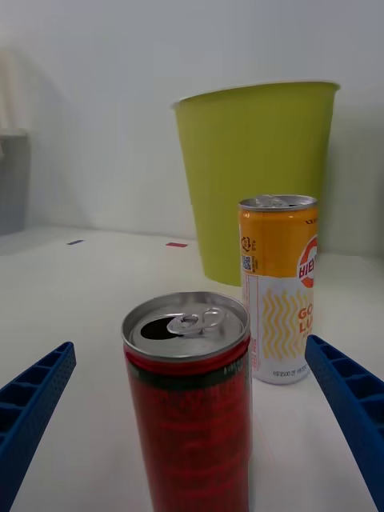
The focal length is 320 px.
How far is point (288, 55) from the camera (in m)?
0.436
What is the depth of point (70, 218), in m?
0.815
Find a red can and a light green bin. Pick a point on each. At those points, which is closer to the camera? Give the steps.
Red can: at (190, 399), depth ≈ 10.8 cm
Light green bin: at (255, 167), depth ≈ 33.9 cm
Comparison: 10.8 < 33.9
Answer: red can
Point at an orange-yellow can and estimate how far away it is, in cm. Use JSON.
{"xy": [278, 288], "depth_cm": 20.4}
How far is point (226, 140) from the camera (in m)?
0.335
